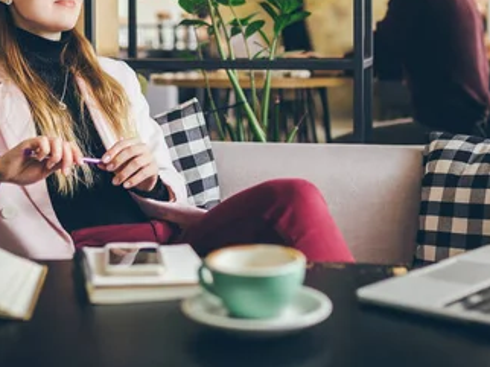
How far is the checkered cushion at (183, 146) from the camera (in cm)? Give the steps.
Opposite edges: (175, 107), (215, 204)
True size parallel to the image plane ≈ 24.4 cm
Size in the image = sqrt((215 - 175)^2 + (204 - 107)^2) = 105 px
Focal length ≈ 910 px
Depth = focal length * true size / size in the image = 910 * 24.4 / 105 = 211.5 cm
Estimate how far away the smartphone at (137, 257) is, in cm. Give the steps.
Opposite edges: (103, 260), (163, 260)
True size parallel to the image plane ≈ 7.6 cm
Size in the image = 163 - 103 = 60 px
Depth = focal length * true size / size in the image = 910 * 7.6 / 60 = 115.3 cm
